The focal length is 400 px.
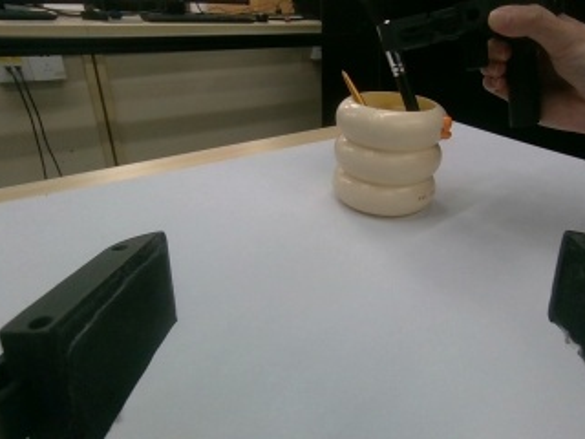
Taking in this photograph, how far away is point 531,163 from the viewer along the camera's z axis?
500 mm

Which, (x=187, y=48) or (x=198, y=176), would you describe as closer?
(x=198, y=176)

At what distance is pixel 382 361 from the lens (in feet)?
0.732

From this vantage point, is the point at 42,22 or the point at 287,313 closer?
the point at 287,313

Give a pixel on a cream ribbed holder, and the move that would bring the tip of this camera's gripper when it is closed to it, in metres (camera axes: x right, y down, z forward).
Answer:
[386,154], offset (0.064, -0.064, 0.227)

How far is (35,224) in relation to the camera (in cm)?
35.2

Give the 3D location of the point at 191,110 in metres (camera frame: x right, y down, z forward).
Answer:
(-0.408, -0.441, 1.638)

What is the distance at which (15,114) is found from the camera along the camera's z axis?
4.198 ft

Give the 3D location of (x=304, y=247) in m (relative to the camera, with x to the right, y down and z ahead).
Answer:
(0.010, 0.023, 0.325)

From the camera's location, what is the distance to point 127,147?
1.549 metres

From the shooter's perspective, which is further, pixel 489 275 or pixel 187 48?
pixel 187 48

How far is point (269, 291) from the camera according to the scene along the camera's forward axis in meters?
0.276

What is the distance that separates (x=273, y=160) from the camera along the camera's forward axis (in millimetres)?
497

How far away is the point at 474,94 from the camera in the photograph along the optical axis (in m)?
1.139

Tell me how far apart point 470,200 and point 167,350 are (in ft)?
1.070

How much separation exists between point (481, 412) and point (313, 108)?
192.4 centimetres

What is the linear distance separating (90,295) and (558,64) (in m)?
0.344

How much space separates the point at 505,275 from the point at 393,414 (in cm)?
16.0
